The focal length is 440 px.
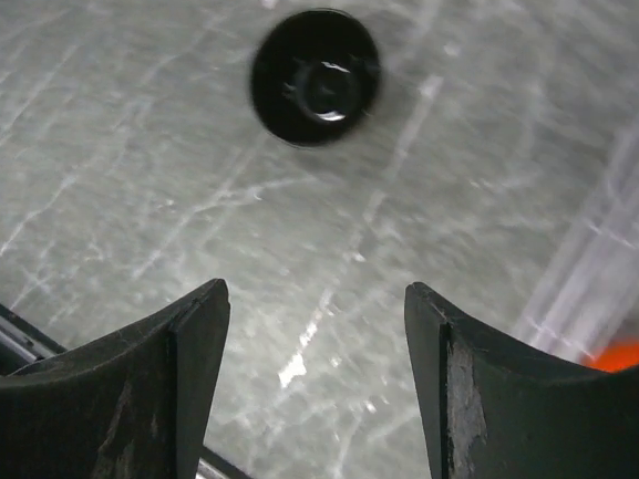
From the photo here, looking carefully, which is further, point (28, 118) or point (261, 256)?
point (28, 118)

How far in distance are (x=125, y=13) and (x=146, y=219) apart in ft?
0.71

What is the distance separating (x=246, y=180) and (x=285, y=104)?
3.44 inches

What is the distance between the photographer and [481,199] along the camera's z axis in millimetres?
373

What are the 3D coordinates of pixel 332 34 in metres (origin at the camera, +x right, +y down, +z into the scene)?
(0.011, -0.168, 0.355)

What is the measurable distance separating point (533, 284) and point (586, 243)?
0.178 feet

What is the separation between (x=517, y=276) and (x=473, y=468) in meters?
0.32

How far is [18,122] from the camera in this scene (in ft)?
1.65

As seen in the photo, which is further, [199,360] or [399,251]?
[399,251]

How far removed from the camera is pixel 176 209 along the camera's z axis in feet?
1.49

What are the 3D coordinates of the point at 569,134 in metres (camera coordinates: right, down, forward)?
(0.208, -0.087, 0.352)

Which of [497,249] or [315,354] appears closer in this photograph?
[497,249]

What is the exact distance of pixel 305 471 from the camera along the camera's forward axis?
432mm

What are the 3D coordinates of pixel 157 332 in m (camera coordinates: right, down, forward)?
(-0.034, 0.020, 0.093)

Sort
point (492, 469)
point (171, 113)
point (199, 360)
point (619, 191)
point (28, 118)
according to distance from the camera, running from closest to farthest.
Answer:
1. point (492, 469)
2. point (199, 360)
3. point (619, 191)
4. point (171, 113)
5. point (28, 118)

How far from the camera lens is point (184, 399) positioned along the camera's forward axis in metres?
0.10

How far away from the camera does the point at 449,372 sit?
0.325 ft

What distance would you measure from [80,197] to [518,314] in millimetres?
465

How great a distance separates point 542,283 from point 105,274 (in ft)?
1.44

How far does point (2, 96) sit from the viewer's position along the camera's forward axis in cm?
50.7

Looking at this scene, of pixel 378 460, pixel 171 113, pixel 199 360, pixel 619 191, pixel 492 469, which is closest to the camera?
pixel 492 469

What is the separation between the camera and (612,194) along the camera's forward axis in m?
0.34

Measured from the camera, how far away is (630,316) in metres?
0.35
